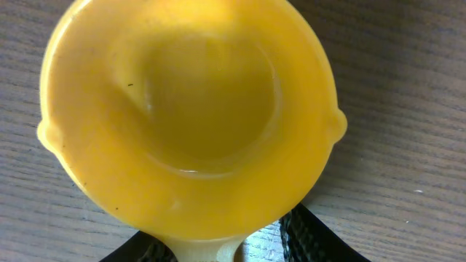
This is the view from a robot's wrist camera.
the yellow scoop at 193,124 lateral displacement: 0.013 m left
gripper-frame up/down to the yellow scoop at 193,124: 0.038 m up
